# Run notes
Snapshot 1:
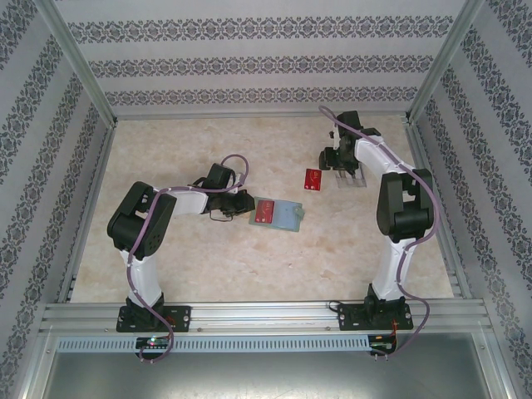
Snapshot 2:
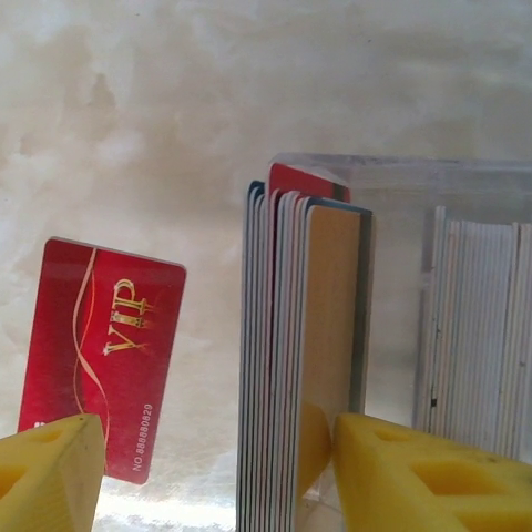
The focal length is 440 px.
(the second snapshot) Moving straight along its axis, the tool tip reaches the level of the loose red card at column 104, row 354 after 64 mm.
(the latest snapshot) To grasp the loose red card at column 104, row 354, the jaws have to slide left.
